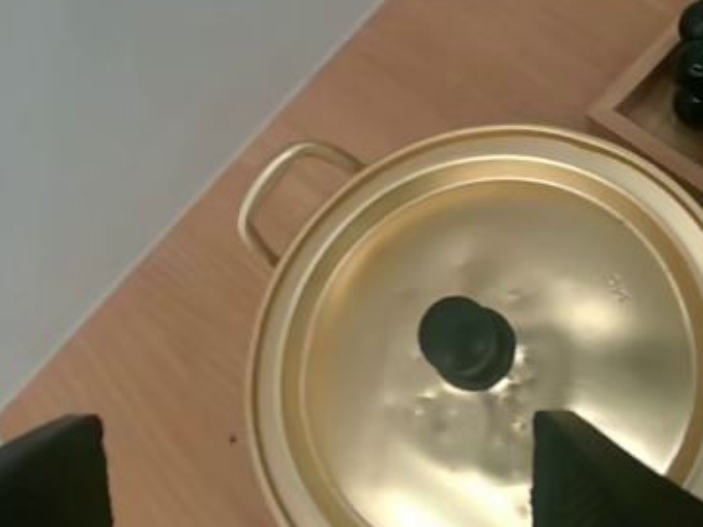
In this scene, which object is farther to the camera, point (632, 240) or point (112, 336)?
point (112, 336)

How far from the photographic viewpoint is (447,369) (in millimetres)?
223

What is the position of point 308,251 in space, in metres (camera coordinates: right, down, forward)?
(-0.016, -0.004, 0.286)

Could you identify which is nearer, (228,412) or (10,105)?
(10,105)

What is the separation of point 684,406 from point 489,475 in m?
0.062

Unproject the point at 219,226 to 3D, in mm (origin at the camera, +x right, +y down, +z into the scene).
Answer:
(-69, -20, 404)

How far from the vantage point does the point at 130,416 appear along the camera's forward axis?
38.6 centimetres

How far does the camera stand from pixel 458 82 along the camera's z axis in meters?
0.373

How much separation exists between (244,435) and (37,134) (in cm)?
16.2

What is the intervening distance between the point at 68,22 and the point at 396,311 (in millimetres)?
177

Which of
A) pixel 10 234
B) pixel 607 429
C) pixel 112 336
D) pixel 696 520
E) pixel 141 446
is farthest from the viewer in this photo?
pixel 112 336

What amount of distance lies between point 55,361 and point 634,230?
315 mm

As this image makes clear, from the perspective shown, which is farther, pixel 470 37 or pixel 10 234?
pixel 470 37

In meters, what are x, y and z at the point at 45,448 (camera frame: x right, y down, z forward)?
(-0.039, 0.024, 0.099)

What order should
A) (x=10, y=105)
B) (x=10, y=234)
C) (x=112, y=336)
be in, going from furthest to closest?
(x=112, y=336) > (x=10, y=234) > (x=10, y=105)

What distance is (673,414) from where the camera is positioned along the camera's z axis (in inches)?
8.60

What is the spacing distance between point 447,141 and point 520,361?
88 mm

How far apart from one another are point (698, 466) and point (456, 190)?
0.124 m

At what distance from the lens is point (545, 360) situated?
0.771 feet

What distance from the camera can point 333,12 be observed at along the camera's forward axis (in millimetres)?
394

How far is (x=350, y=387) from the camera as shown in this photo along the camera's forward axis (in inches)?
10.38

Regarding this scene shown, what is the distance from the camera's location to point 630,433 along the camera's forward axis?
0.726 feet

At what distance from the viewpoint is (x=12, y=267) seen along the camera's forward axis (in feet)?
1.200
